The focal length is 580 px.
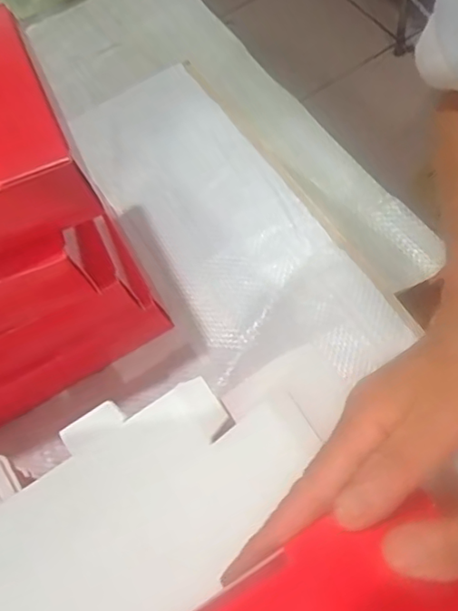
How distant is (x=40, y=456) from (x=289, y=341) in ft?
0.573

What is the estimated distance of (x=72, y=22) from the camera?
615 mm

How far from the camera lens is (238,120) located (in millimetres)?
494

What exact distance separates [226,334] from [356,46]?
4.269 ft

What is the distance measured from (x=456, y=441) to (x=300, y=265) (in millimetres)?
237

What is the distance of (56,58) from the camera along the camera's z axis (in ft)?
1.905

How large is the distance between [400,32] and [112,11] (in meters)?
1.058

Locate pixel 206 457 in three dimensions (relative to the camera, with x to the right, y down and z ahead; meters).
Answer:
(-0.008, 0.085, 0.329)

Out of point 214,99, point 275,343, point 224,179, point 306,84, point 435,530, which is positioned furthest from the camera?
point 306,84

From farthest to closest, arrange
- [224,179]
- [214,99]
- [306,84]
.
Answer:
[306,84]
[214,99]
[224,179]

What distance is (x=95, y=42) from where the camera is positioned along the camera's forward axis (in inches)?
23.14

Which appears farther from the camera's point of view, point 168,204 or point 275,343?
point 168,204

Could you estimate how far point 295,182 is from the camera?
1.473 ft

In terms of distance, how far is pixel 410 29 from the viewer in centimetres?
143.5

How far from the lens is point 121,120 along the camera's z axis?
52.5 cm

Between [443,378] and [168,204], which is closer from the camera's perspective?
[443,378]

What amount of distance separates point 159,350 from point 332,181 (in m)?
0.187

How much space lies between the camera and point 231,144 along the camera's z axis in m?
0.474

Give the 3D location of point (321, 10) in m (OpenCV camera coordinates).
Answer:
(0.272, -0.810, 1.601)

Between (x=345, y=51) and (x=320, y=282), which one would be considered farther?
(x=345, y=51)

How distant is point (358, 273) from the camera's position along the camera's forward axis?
39.6 centimetres

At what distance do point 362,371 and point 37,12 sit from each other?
496mm

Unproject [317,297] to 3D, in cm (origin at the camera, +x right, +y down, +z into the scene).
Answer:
(6.5, -0.4, 39.8)
